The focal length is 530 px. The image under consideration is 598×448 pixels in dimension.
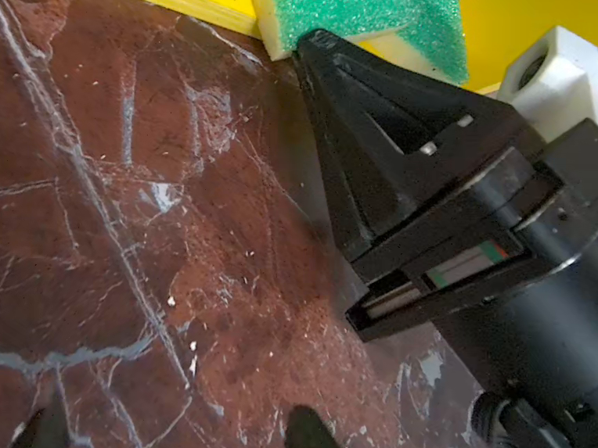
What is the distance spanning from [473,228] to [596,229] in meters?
0.027

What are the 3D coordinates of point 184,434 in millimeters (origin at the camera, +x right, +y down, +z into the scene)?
(-37, 60, 170)

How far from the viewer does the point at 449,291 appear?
0.181 m

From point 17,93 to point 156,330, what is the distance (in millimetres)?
81

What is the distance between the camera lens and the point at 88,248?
151mm

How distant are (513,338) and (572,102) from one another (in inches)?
3.97

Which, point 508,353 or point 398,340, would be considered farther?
point 398,340

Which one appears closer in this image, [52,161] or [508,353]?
[52,161]

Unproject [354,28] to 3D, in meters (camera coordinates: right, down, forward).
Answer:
(0.023, -0.080, 0.231)

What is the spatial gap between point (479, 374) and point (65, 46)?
17.0 cm

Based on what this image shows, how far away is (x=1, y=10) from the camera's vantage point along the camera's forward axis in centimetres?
13.6

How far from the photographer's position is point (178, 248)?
0.585 feet

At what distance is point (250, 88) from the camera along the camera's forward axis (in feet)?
0.729

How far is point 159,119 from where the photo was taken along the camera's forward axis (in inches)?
7.07

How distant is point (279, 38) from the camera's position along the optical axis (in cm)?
21.0

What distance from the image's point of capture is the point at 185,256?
0.180 meters

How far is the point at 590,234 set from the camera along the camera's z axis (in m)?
0.156

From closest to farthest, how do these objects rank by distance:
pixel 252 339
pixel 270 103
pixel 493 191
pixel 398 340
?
1. pixel 493 191
2. pixel 252 339
3. pixel 270 103
4. pixel 398 340

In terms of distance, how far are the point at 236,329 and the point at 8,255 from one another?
0.087m

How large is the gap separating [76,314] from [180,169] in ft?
0.201

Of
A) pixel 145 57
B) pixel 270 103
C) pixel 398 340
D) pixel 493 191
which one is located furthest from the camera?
pixel 398 340

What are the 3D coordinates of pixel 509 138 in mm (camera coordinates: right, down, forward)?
(65, -27, 187)

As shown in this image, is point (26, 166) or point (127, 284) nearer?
point (26, 166)
